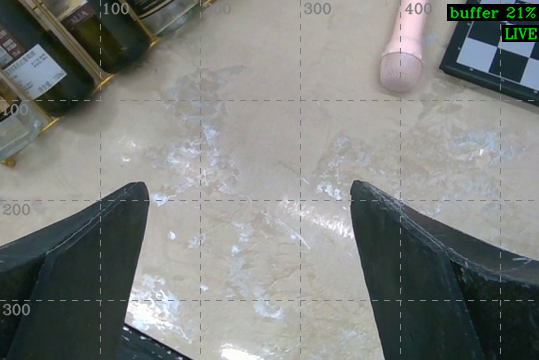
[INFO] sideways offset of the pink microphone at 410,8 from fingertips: Right by 0.19 m
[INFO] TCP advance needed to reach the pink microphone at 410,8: 0.36 m
